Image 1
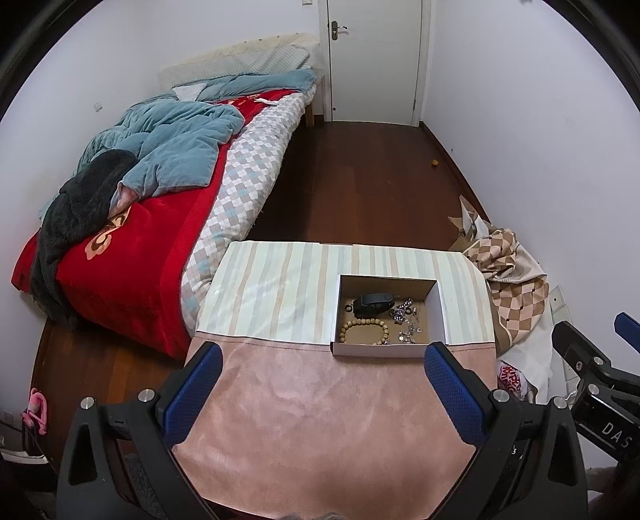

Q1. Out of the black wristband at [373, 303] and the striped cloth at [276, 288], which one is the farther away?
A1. striped cloth

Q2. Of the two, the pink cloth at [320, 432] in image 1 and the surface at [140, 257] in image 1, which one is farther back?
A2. surface at [140, 257] in image 1

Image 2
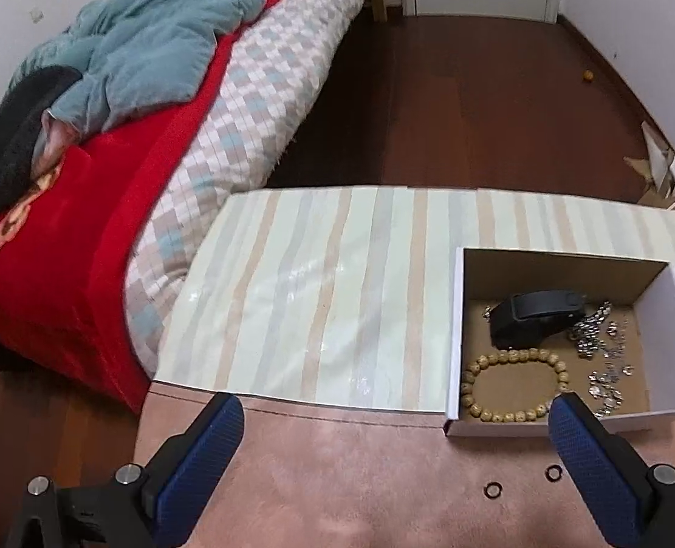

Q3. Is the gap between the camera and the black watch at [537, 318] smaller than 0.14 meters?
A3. no

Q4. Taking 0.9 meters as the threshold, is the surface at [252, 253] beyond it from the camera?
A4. no

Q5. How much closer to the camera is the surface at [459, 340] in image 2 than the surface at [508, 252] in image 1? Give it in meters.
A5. 0.473

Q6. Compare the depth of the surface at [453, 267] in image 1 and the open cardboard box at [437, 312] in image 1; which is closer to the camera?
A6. open cardboard box at [437, 312] in image 1

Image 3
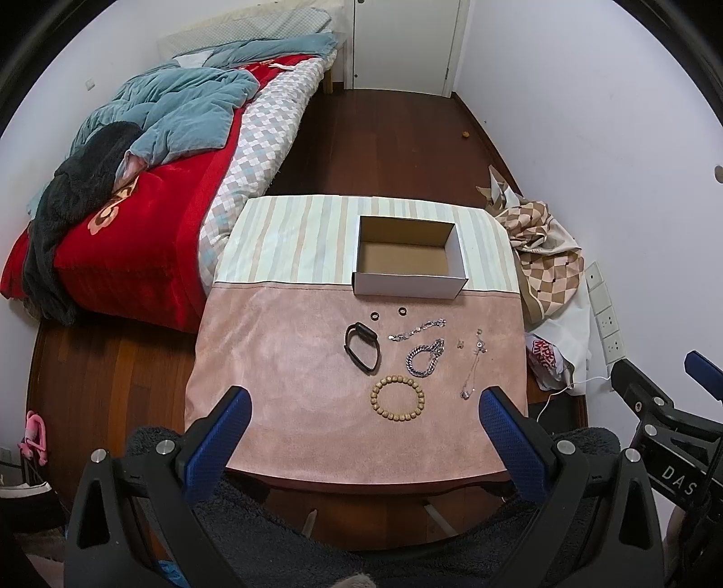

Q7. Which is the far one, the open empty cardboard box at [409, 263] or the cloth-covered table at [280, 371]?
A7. open empty cardboard box

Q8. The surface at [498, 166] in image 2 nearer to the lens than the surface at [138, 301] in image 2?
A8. no

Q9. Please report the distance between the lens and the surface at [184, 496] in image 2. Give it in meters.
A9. 0.072

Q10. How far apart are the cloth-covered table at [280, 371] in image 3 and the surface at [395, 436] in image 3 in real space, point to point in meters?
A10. 0.192

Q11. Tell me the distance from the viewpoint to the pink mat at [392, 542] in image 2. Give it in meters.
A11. 0.203

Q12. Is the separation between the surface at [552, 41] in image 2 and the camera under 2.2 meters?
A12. yes

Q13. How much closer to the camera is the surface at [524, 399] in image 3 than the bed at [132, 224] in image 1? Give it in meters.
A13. 0.139

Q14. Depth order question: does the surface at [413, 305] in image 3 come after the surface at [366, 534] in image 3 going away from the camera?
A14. no

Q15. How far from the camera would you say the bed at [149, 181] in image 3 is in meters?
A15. 0.519

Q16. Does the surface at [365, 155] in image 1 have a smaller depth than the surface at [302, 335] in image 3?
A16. no

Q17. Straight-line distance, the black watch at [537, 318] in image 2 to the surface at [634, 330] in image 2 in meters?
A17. 0.114

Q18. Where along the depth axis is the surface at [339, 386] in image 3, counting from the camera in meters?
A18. 0.391

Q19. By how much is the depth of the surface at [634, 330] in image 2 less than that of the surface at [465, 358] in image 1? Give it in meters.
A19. 0.127

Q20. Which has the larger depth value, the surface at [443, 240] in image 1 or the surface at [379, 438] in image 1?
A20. surface at [443, 240] in image 1

